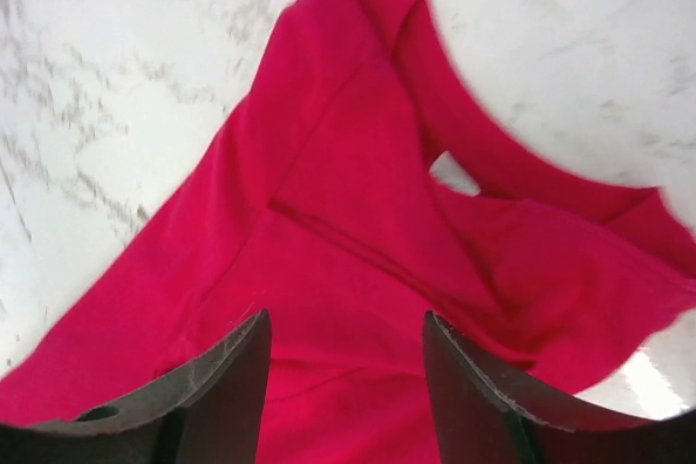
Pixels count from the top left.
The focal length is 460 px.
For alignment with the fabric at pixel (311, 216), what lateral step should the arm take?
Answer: 0.8 in left.
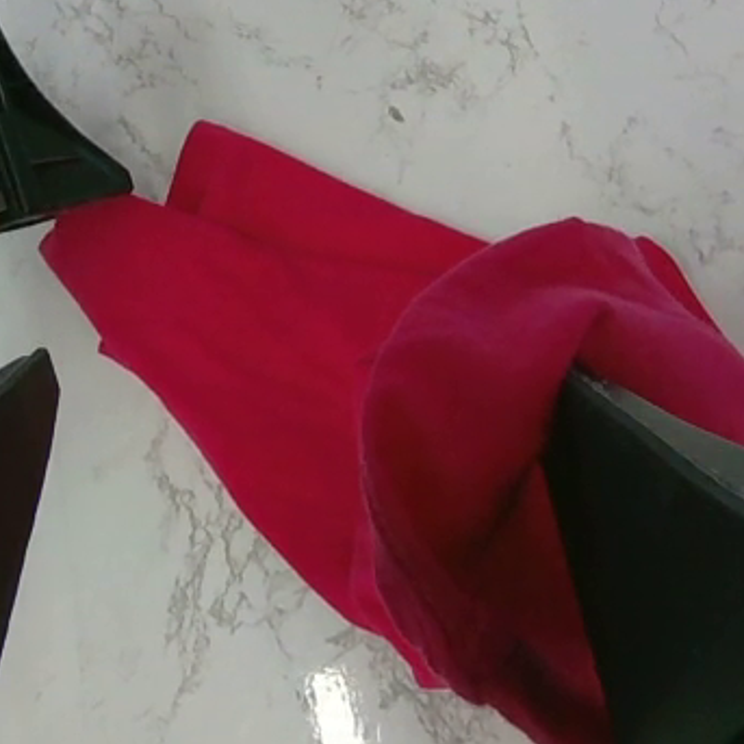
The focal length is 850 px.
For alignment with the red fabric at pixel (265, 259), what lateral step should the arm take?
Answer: 0.6 in left.
